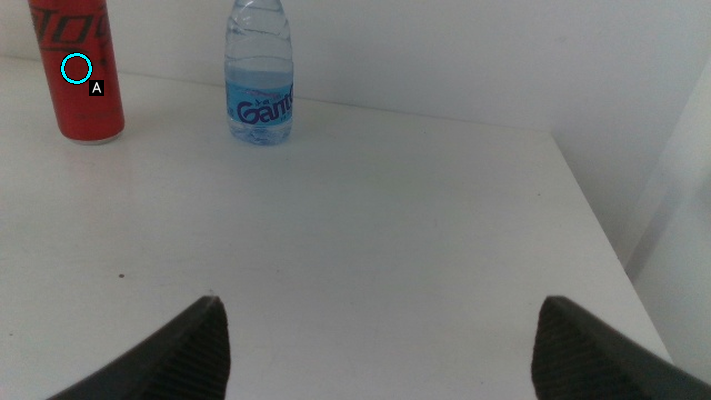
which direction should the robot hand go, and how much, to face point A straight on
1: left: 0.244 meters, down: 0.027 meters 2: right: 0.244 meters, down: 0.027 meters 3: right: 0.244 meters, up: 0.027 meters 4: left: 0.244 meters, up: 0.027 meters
4
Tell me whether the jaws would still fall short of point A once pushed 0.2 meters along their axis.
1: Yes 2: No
1
